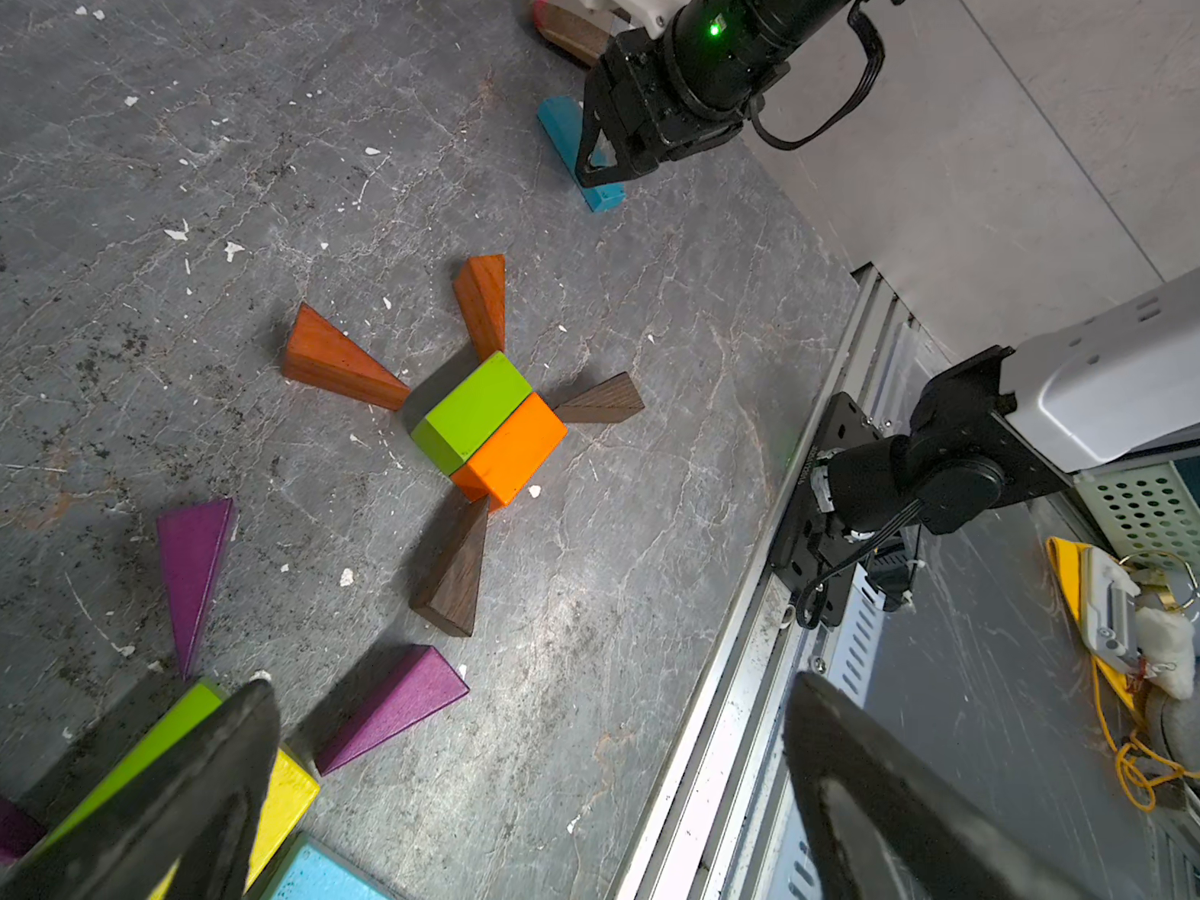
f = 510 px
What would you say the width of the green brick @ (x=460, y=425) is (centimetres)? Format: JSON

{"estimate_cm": 2.9}

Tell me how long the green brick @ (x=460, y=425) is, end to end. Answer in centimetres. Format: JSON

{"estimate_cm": 6.5}

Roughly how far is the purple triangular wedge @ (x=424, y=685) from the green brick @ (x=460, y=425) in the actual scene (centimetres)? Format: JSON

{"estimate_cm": 11.2}

